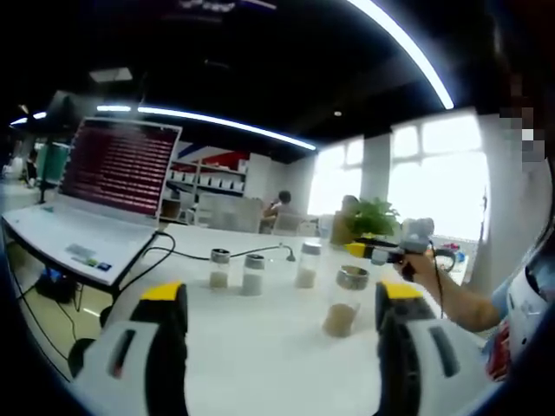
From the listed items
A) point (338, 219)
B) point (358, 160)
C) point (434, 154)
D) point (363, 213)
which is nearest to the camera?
point (363, 213)

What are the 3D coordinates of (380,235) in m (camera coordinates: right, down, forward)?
(0.632, 0.193, 1.043)

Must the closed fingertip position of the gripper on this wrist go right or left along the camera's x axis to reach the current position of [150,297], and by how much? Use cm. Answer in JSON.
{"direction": "left", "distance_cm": 7.5}

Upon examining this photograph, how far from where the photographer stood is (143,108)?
242.4cm

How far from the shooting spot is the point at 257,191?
17.969 ft

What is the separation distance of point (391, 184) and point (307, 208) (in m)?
2.477

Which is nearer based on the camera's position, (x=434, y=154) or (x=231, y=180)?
(x=434, y=154)

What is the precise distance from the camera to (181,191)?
457.0 cm

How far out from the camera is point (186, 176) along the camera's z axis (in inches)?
181.46

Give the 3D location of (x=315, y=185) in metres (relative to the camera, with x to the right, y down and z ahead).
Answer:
(0.836, -0.505, 4.596)

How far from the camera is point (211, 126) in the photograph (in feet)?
14.670

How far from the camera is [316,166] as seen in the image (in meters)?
4.672

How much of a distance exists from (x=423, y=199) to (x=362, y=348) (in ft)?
8.489

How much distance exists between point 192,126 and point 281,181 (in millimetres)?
3281

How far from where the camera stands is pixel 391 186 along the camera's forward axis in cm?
255.6

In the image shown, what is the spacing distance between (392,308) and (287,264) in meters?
0.640

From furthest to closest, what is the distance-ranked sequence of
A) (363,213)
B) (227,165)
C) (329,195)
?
(227,165) > (329,195) > (363,213)

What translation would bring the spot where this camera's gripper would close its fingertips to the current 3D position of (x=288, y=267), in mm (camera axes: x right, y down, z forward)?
(23, 178, 517)

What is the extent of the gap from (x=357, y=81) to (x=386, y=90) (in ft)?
1.418

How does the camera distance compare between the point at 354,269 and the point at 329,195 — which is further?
the point at 329,195

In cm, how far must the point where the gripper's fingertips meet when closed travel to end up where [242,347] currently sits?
18.2

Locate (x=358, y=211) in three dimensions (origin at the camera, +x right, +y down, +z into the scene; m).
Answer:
(0.528, 0.039, 1.184)

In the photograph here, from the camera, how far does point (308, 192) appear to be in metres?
4.808

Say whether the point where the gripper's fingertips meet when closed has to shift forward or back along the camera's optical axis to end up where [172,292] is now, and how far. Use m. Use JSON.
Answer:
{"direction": "back", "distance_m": 0.038}

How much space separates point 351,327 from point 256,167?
18.046 ft

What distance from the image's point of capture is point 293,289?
451mm

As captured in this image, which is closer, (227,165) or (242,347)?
(242,347)
